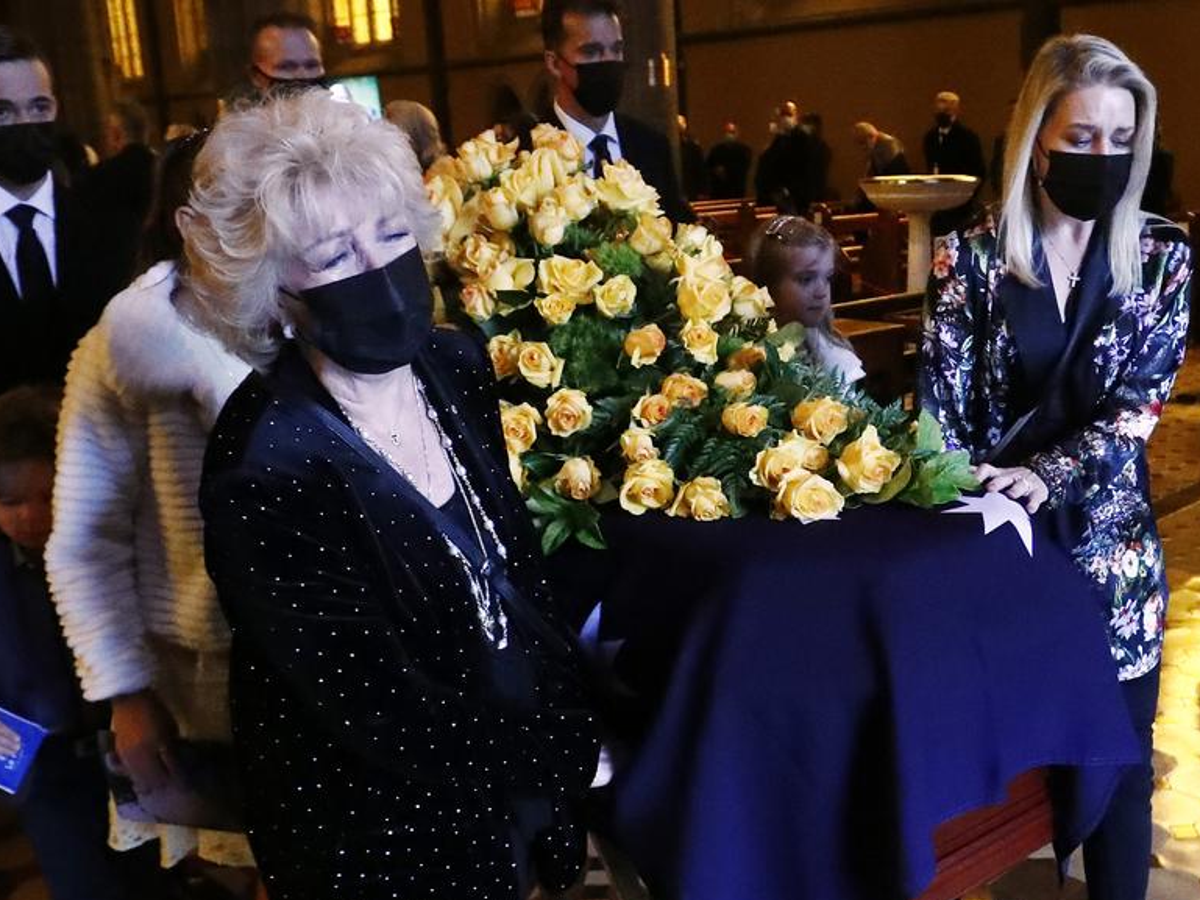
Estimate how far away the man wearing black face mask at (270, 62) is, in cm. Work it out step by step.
Opposite edges: (219, 104), (328, 78)
Real size ≈ 25.8 cm
Size in pixels = √((328 - 219)² + (104 - 78)²) = 112 px
Focal length ≈ 1420 px
Distance from the camera = focal length · real size / size in pixels = 1420 · 25.8 / 112 = 327.1 cm
